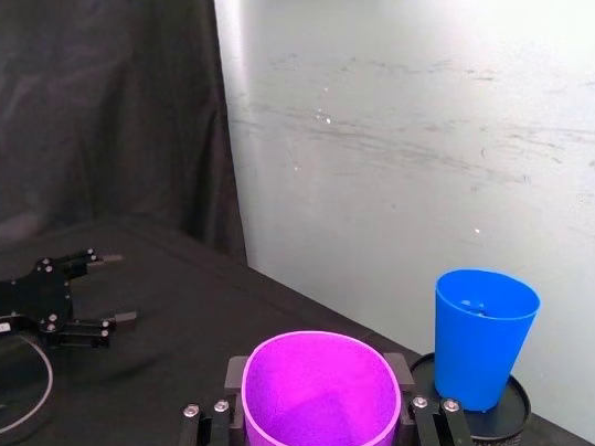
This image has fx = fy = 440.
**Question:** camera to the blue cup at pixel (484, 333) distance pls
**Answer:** 10 inches

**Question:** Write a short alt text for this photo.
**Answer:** A gripper holds a bright purple cup near a blue cup standing by a pale wall.

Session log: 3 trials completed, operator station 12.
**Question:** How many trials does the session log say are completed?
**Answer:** 3 trials

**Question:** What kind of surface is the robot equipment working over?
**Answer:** A black cloth-like surface

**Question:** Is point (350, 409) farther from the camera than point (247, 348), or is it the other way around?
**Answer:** point (247, 348)

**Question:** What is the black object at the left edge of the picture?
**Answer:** A robot gripper

